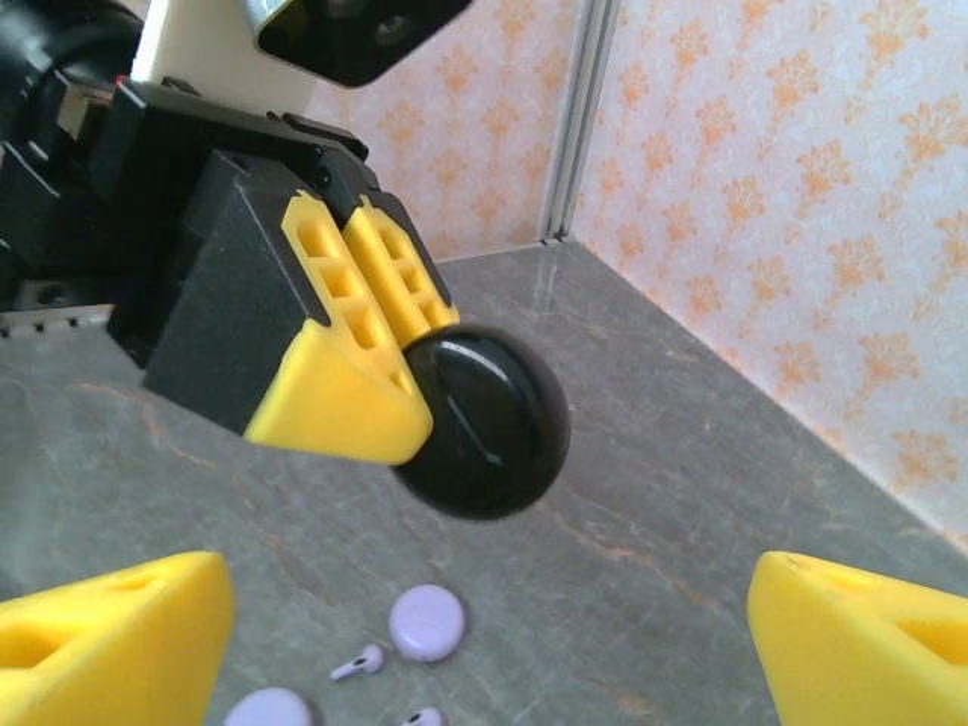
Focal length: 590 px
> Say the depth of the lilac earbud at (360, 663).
Approximately 14.6 in
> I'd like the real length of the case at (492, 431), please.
Approximately 1.8 in
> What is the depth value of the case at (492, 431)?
Approximately 5.4 in
